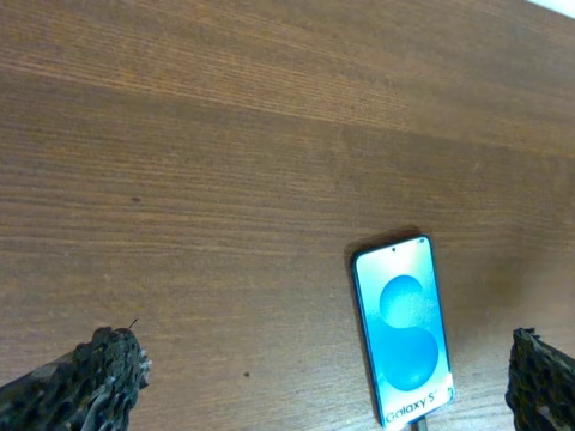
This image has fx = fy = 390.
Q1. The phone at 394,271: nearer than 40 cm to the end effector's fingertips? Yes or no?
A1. yes

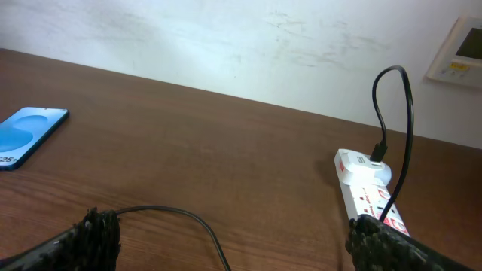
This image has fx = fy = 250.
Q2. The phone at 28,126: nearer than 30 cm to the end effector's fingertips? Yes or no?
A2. no

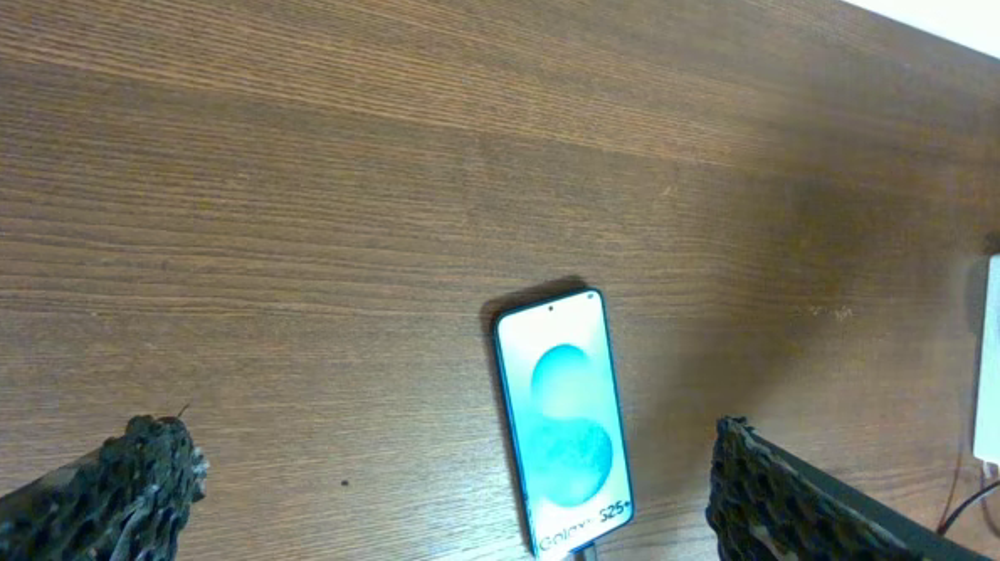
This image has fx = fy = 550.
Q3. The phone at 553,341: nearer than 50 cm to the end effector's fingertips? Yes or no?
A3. yes

